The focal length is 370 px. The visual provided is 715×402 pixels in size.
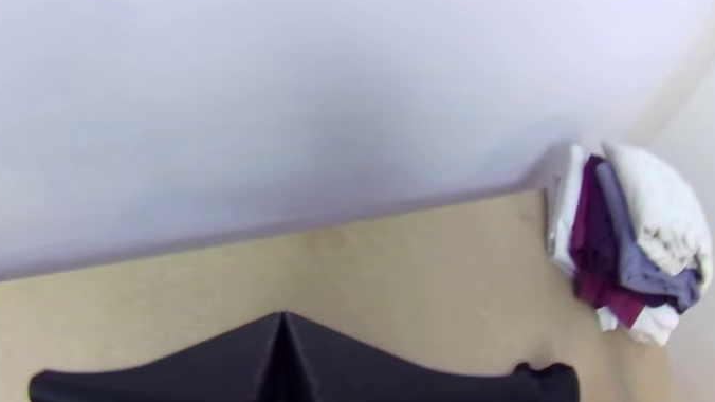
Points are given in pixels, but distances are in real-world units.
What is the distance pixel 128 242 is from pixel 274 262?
17.1 cm

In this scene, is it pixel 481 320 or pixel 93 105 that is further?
pixel 481 320

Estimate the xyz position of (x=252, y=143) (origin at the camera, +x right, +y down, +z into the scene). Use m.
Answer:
(-0.092, -0.052, 0.312)

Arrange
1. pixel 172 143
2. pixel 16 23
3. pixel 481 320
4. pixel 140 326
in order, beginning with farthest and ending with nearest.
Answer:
pixel 481 320 → pixel 172 143 → pixel 140 326 → pixel 16 23

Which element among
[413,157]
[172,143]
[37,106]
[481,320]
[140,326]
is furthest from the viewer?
[413,157]

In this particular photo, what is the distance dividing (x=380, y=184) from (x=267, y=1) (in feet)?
0.94

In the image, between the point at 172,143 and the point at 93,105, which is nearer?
the point at 93,105

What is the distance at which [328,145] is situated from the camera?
0.36 m

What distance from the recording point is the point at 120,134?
9.07 inches

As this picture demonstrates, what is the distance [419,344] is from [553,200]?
0.34 m

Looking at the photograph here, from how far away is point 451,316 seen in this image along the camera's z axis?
335 millimetres

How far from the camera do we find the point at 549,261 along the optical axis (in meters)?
0.45

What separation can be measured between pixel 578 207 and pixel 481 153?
0.528 ft

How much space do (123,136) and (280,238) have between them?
0.16 m

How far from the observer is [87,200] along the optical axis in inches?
10.23

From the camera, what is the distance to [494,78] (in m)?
0.39

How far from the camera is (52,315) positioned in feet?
0.64

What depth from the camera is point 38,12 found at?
0.410ft

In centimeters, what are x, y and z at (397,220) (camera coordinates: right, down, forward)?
(4.2, 2.0, 38.4)

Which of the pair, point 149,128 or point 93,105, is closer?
point 93,105

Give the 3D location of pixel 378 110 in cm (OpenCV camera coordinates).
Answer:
(2.2, -8.9, 35.4)

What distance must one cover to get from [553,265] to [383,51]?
359 millimetres

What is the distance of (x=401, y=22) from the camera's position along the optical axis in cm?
27.3
